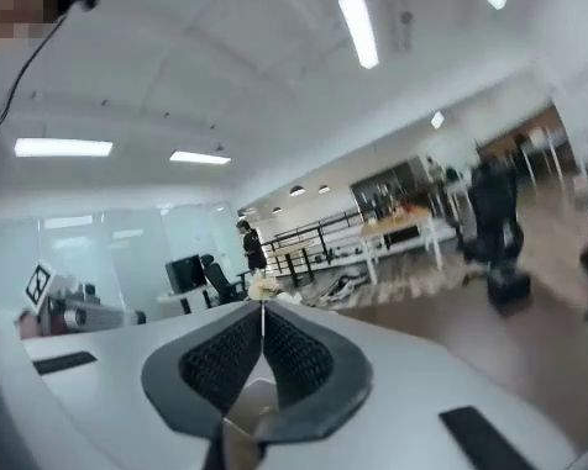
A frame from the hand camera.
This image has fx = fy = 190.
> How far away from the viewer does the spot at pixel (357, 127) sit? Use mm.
It's 3388 millimeters away.
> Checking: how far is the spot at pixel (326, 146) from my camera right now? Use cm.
The spot at pixel (326, 146) sits about 375.5 centimeters away.
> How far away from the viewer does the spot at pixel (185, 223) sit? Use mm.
It's about 3598 millimeters away.
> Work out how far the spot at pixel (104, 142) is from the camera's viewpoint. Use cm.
About 140.5 centimeters from the camera.
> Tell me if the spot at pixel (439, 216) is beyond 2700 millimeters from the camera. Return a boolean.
true
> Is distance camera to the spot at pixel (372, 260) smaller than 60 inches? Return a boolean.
false
